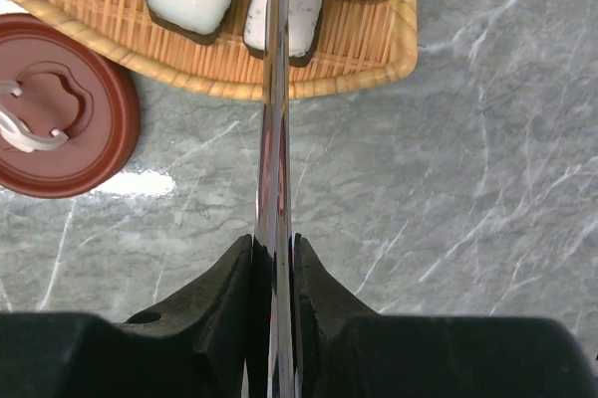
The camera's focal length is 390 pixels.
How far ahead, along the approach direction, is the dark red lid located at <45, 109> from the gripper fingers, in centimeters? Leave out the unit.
11.3
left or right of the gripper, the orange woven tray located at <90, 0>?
left
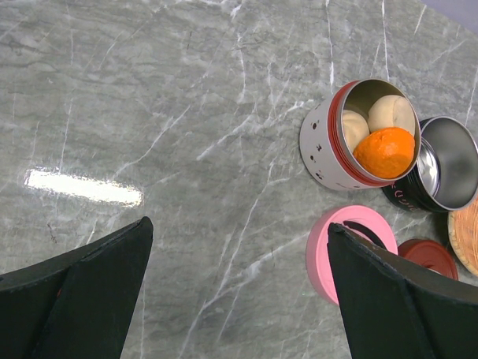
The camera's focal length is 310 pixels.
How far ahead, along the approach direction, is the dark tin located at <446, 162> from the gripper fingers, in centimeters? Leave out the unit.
22.8
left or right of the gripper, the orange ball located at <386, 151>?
right
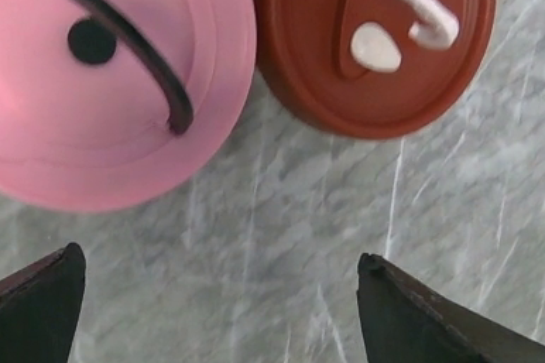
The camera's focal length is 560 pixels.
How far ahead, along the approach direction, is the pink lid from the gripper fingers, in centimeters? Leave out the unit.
8.1
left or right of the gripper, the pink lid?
left
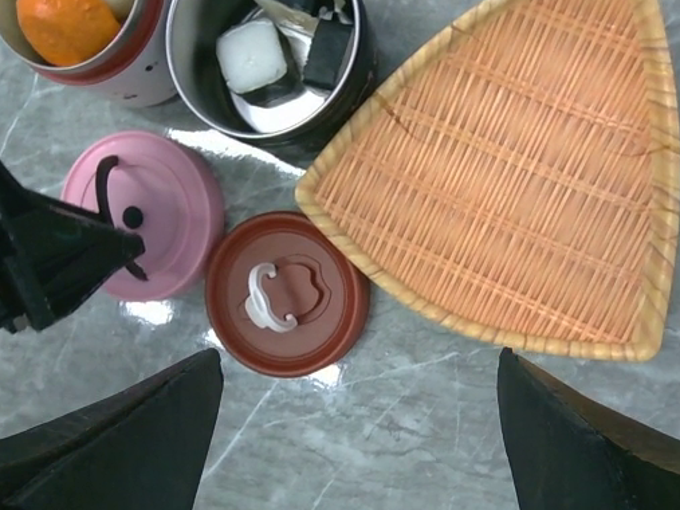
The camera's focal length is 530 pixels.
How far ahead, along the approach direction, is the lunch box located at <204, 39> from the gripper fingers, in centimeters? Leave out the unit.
26.1
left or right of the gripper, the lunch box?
left
